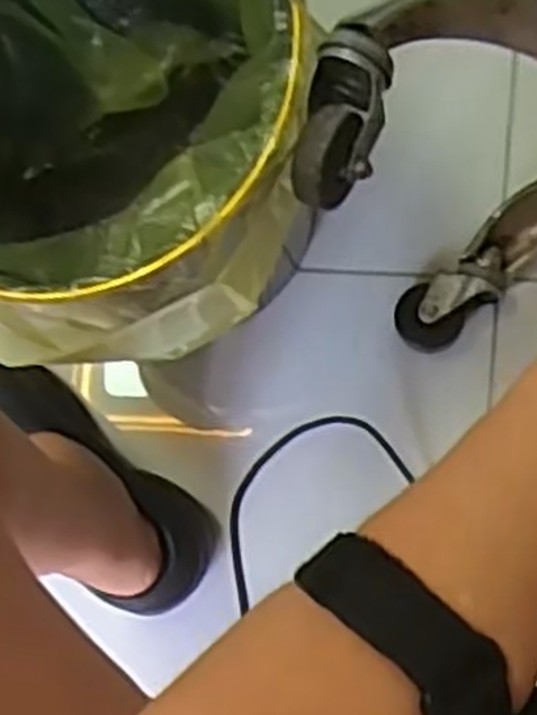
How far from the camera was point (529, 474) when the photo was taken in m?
0.28

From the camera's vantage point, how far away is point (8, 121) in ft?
2.05

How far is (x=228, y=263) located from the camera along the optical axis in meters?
0.51

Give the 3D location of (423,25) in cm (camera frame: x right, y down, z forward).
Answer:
(7.6, -16.1, 50.9)

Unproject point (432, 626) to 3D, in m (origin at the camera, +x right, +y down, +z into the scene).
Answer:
(0.042, 0.069, 0.253)

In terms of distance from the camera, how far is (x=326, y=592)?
254 mm

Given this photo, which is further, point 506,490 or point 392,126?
point 392,126

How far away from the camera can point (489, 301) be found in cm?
69.1

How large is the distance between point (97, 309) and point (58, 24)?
214mm

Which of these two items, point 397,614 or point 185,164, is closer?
point 397,614

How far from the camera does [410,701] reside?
242mm

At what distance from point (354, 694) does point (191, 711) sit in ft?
0.13

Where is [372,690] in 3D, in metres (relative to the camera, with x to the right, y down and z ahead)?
(0.025, 0.081, 0.238)

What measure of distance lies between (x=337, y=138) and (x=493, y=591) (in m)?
0.28

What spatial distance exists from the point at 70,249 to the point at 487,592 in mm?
376

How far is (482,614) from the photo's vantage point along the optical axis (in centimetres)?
25.8

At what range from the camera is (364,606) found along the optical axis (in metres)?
0.25

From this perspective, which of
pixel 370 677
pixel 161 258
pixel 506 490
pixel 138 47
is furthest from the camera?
pixel 138 47

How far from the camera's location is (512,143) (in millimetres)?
725

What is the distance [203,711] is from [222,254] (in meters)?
0.30

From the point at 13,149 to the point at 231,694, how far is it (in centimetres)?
48.1

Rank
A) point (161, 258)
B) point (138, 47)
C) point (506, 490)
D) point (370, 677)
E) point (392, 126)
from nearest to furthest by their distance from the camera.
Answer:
point (370, 677), point (506, 490), point (161, 258), point (138, 47), point (392, 126)

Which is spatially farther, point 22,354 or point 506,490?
point 22,354
